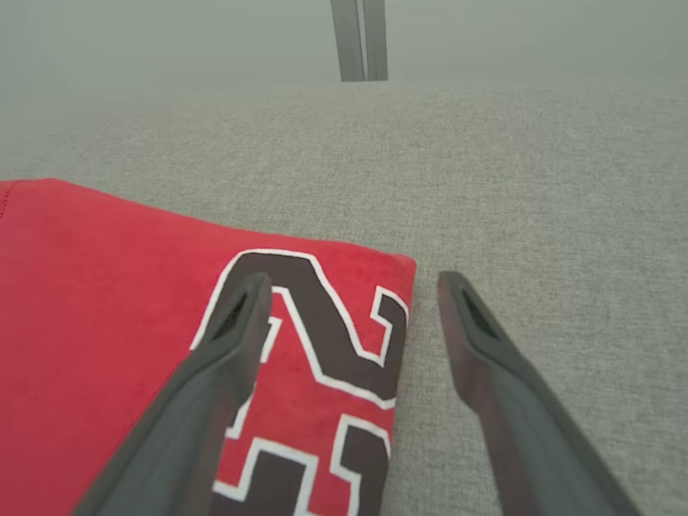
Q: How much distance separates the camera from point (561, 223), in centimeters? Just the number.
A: 20.3
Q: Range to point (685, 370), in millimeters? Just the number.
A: 149
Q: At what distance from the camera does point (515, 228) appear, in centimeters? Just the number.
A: 20.3
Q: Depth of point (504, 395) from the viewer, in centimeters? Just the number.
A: 7.6
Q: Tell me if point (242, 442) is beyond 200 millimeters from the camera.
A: No
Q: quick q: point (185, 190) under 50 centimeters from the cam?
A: Yes
